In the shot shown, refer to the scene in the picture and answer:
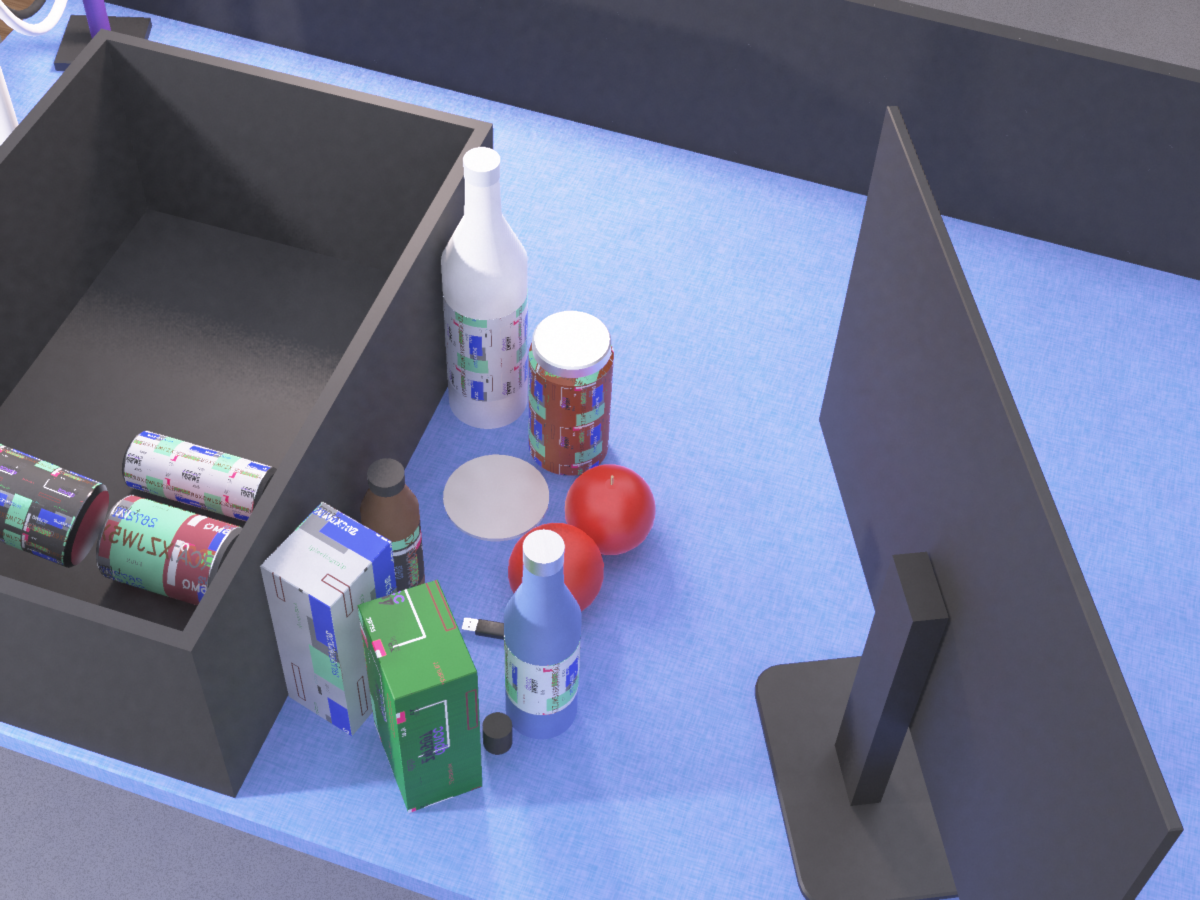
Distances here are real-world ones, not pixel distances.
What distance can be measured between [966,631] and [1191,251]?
793 mm

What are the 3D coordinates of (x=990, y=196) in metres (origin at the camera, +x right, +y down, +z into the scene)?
(0.413, -0.268, 1.716)

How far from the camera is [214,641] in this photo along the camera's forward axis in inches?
45.71

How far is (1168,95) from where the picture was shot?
1.557 meters

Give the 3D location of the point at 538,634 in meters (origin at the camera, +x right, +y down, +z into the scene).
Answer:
(-0.046, 0.139, 1.223)

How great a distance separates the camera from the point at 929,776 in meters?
1.171

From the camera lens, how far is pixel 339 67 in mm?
1878

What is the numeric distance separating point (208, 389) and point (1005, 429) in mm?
860

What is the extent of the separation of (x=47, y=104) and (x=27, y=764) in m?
0.954

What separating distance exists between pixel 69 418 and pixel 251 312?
0.209 meters

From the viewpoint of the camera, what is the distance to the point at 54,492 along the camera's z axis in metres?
1.306

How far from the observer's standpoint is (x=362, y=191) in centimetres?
159.1

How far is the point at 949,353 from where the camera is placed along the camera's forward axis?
3.440 feet

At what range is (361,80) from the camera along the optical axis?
1865 millimetres

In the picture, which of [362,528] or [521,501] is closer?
[362,528]

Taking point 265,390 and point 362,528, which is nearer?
point 362,528

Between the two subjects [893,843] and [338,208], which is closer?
[893,843]
